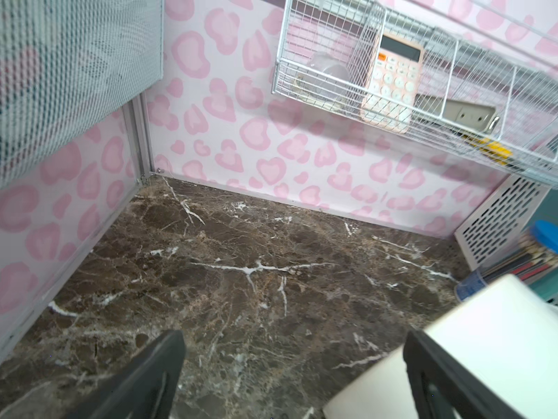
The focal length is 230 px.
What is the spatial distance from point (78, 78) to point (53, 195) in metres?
0.229

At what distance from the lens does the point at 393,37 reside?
1.127ft

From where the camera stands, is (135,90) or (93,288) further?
(93,288)

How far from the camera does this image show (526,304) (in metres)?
0.171

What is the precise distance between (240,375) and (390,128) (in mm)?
393

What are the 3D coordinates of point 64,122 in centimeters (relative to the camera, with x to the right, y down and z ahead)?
(-20.2, -7.7, 23.5)

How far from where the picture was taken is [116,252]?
409mm

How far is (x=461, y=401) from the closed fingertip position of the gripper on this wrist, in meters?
0.056

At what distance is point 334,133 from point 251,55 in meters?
0.213

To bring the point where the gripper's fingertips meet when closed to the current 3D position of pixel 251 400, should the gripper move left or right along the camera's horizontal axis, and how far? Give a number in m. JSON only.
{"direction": "left", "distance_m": 0.040}

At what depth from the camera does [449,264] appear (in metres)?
0.556

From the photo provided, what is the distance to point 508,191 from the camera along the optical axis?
1.722ft

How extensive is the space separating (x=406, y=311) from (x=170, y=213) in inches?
19.66

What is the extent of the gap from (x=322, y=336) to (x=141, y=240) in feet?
1.143

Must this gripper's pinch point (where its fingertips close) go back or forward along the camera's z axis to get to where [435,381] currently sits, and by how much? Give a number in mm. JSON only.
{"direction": "back", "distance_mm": 20}

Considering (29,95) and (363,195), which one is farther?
(363,195)

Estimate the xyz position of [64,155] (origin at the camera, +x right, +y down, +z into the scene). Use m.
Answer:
(-0.332, -0.078, 0.386)

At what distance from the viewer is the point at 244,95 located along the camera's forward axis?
464 millimetres

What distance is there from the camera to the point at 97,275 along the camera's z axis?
1.236 ft

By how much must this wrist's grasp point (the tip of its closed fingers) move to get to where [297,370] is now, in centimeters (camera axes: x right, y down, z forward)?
(2.1, 16.6, 24.1)

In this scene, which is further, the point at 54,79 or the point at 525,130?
the point at 525,130

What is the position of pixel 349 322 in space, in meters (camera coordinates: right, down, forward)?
(0.123, 0.184, 0.401)

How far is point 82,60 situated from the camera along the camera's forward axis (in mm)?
239

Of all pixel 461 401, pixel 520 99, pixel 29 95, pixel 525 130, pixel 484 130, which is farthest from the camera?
pixel 525 130

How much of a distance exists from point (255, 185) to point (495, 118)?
0.462m

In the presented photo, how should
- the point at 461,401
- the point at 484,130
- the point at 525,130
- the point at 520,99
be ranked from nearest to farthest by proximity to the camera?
the point at 461,401
the point at 484,130
the point at 520,99
the point at 525,130

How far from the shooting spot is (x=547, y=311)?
16.6 centimetres
